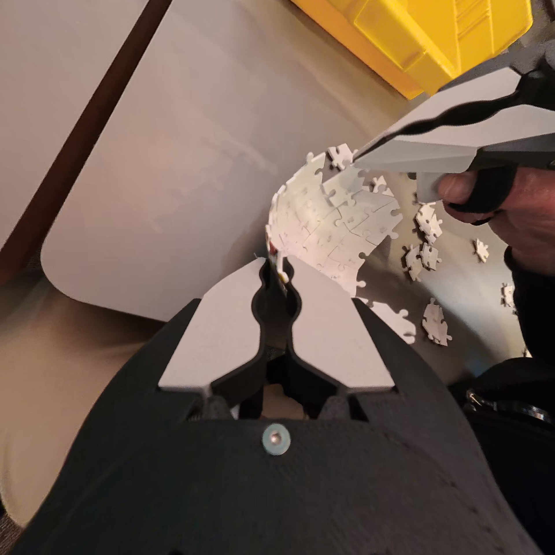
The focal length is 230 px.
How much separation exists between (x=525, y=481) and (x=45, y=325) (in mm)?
328

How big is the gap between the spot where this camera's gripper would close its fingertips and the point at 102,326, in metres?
0.119

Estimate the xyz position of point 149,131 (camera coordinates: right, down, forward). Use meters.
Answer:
(-0.075, -0.086, 0.137)

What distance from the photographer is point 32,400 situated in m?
0.134

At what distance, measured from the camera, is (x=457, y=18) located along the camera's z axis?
25.3 centimetres

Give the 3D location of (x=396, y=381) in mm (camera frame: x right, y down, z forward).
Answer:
(33, 29, 64)

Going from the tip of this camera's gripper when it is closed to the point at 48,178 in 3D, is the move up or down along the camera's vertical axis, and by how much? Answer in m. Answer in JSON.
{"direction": "up", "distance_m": 0.042}

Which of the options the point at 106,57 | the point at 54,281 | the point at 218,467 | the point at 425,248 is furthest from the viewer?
the point at 425,248

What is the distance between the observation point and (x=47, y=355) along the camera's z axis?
137 mm

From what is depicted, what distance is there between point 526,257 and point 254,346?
26.6cm

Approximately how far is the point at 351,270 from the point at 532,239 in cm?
14.7

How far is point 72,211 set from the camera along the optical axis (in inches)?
4.55

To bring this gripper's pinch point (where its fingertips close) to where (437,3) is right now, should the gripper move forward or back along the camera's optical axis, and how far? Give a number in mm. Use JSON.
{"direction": "forward", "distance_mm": 130}

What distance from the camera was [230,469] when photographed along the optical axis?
0.045 metres

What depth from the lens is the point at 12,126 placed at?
11.6cm

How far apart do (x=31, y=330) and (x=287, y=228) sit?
0.535 feet

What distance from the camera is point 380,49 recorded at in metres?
0.217

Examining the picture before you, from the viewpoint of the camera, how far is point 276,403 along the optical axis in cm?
19.8

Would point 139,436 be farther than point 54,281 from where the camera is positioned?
No

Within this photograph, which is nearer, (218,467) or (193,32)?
(218,467)

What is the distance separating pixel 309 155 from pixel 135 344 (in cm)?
16.3

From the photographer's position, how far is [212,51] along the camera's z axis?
6.42 inches

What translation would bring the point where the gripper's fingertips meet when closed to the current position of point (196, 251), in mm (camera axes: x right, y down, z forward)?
(-50, -6, 0)

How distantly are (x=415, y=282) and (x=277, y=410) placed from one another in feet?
0.637

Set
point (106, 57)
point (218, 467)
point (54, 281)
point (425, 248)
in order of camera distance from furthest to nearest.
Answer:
point (425, 248) > point (106, 57) > point (54, 281) > point (218, 467)

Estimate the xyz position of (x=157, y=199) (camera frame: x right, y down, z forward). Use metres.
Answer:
(-0.070, -0.046, 0.136)

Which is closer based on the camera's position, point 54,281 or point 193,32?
point 54,281
